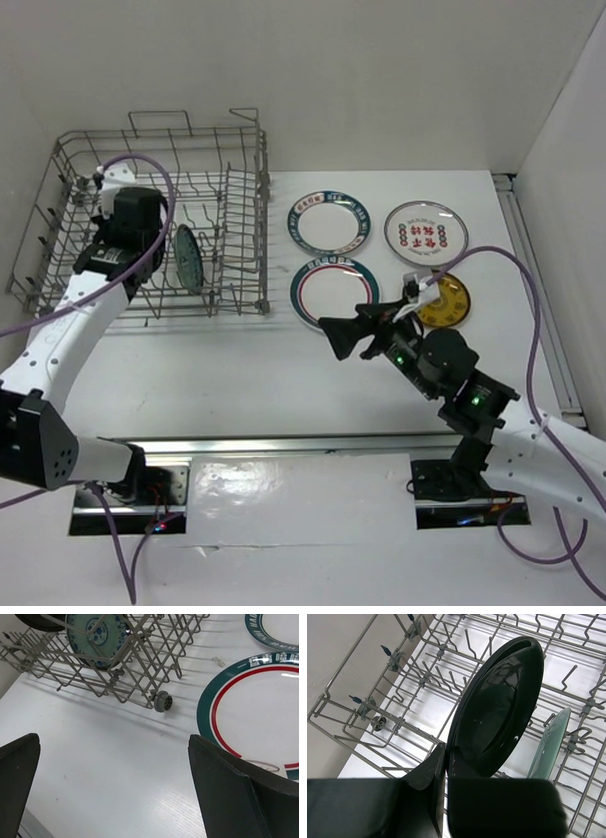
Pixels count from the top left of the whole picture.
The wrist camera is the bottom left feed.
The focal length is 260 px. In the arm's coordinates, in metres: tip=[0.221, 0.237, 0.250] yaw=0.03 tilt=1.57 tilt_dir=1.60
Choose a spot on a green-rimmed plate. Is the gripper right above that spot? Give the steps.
Green-rimmed plate: at (276, 715)
Where the gripper would land: (212, 833)
Gap right in the picture: about 0.114 m
Gap up in the picture: about 0.132 m
Picture right, in the arm's axes = (cos(yaw), sin(yaw)) = (cos(0.03), sin(0.03)) = (1.000, 0.030)
Picture up, in the arm's axes = (-sin(yaw), cos(yaw)) = (-0.030, 1.000)
Move = gap right * picture right + gap up * picture up = 0.114 * (1.000, 0.030) + 0.132 * (-0.030, 1.000) = (0.110, 0.135) m
Target = tip + move = (0.221, 0.237) + (0.110, 0.135) = (0.331, 0.372) m
Distance to move = sqrt(0.110^2 + 0.135^2) = 0.174 m
Lined up (within 0.02 m)? 0.174 >= 0.02, so no
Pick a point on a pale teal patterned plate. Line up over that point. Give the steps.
Pale teal patterned plate: at (97, 626)
Where the gripper would land: (212, 833)
Gap right in the picture: about -0.041 m
Gap up in the picture: about 0.176 m
Picture right, in the arm's axes = (cos(yaw), sin(yaw)) = (cos(0.03), sin(0.03)) = (1.000, 0.030)
Picture up, in the arm's axes = (-sin(yaw), cos(yaw)) = (-0.030, 1.000)
Move = gap right * picture right + gap up * picture up = -0.041 * (1.000, 0.030) + 0.176 * (-0.030, 1.000) = (-0.046, 0.175) m
Target = tip + move = (0.221, 0.237) + (-0.046, 0.175) = (0.175, 0.412) m
Distance to move = sqrt((-0.046)^2 + 0.175^2) = 0.181 m
Lined up before moving (within 0.02 m)? 0.181 >= 0.02, so no
